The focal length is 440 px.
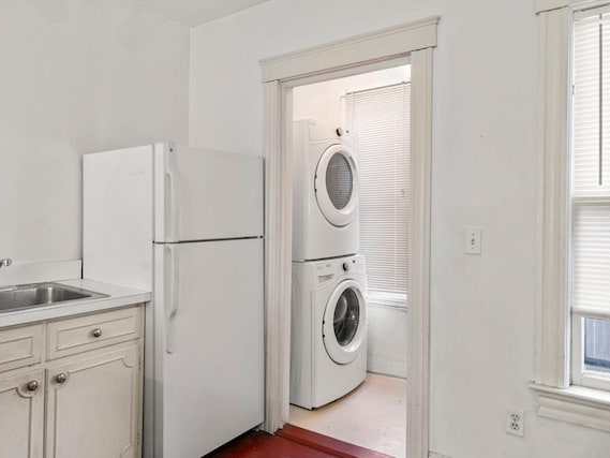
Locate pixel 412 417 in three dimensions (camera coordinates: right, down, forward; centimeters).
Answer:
(52, 91, 215)

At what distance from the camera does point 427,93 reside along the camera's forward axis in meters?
2.10

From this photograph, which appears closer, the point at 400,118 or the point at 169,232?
the point at 169,232

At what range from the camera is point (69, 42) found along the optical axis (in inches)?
93.7

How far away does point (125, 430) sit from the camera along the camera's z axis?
2.01 m

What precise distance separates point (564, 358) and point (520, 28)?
139cm

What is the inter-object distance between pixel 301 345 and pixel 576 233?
67.6 inches

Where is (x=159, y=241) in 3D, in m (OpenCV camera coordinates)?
(-0.67, 0.06, 2.04)

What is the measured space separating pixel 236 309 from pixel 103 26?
179cm

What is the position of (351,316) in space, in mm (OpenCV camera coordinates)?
(345, 659, 3324)

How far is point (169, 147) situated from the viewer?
2.01 meters

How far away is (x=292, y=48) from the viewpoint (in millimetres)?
2560

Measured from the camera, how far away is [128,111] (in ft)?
8.77

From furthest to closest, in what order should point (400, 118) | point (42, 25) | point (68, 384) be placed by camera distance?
point (400, 118) → point (42, 25) → point (68, 384)

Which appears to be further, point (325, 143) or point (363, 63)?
point (325, 143)

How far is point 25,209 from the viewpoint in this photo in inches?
87.2

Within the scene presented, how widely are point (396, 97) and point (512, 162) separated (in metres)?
1.82

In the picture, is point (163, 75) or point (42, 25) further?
point (163, 75)

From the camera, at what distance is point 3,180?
2136 millimetres

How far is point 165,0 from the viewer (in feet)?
8.70

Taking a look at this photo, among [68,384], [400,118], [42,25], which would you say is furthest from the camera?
[400,118]

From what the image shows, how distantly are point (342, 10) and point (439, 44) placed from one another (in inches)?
23.4

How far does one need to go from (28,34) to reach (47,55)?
12cm
